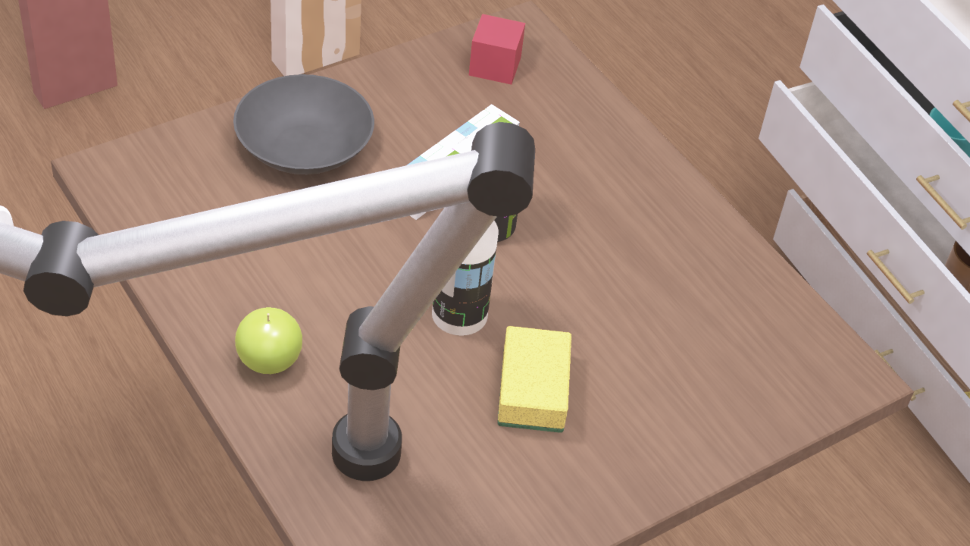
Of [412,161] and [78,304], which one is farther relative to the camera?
[412,161]

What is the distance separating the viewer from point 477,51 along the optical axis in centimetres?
202.7

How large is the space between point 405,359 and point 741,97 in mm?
1880

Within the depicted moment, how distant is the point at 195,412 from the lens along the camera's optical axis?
275.6 cm

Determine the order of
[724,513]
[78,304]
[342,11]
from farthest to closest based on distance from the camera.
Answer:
[342,11] → [724,513] → [78,304]

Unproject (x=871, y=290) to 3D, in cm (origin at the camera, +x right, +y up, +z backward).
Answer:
(69.4, -3.1, -287.8)

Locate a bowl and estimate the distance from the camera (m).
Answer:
(304, 123), 1.965 m

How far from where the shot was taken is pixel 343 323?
175.9 cm

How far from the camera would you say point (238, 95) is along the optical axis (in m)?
3.311

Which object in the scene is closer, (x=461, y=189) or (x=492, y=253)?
(x=461, y=189)

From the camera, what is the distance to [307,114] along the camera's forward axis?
6.464 feet

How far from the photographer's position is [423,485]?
1.623 metres

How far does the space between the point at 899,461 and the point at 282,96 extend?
140.1 centimetres

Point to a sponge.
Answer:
(535, 379)

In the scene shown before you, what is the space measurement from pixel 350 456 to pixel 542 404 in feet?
0.679

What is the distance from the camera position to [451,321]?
1.747m

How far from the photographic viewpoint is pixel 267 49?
11.208 ft

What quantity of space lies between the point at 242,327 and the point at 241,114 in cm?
35.0

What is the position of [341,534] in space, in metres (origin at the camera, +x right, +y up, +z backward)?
(-0.141, -0.256, -1.576)
